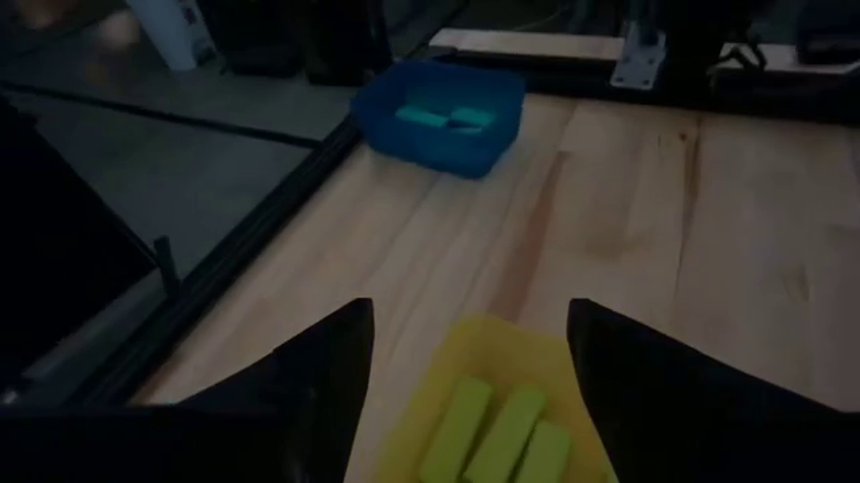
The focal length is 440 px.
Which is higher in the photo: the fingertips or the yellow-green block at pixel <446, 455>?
the fingertips
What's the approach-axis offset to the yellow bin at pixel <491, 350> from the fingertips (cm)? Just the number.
16.8
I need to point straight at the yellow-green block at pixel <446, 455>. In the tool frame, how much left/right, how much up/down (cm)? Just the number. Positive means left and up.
(0.2, -17.1)
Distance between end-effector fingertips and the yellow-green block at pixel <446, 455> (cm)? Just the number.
21.1
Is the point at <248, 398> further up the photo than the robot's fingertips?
no
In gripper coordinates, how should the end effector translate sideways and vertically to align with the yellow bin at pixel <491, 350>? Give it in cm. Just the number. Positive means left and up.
(-3.0, -12.0)
